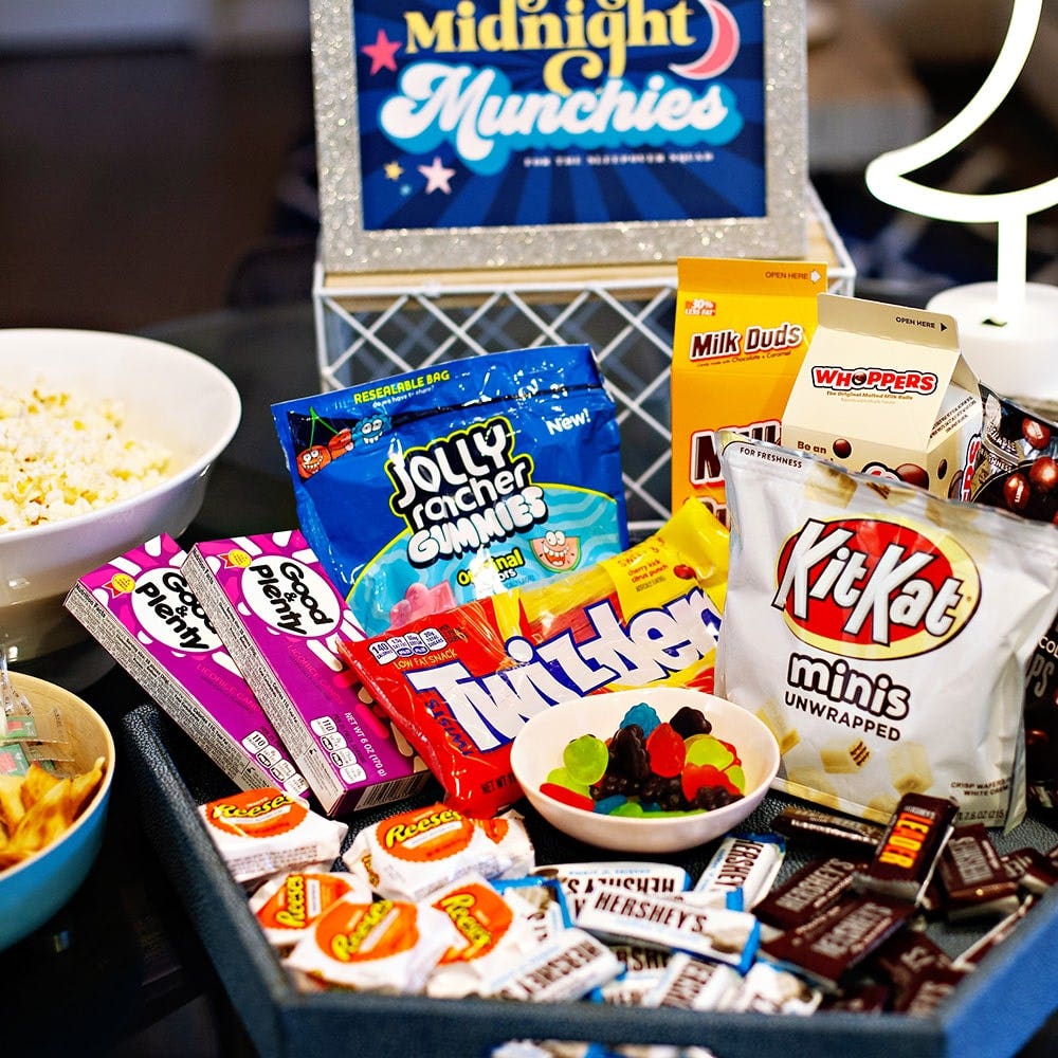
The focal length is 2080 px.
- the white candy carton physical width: 4 in
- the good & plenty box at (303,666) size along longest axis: 6 in
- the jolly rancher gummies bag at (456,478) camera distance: 48 in
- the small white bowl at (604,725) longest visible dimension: 5 in
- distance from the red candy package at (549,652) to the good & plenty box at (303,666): 5 in
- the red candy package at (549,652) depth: 45 in
